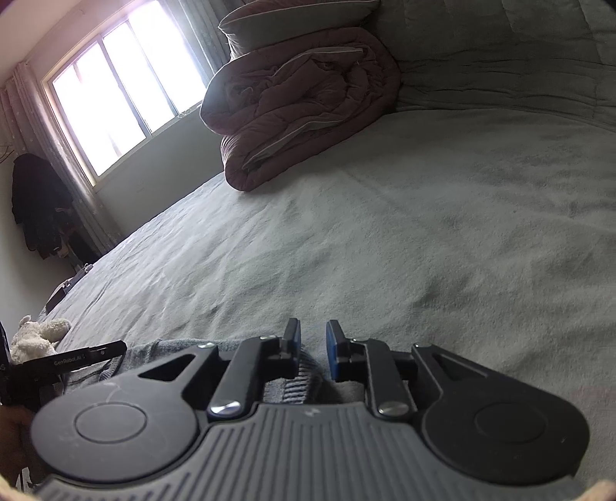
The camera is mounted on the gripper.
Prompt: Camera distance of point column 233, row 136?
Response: 605mm.

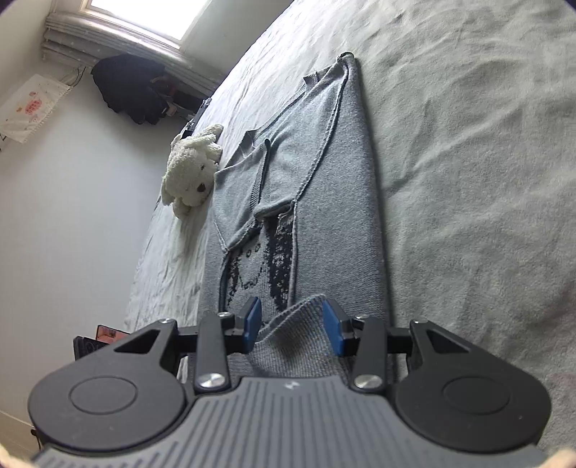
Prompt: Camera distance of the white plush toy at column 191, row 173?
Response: 533mm.

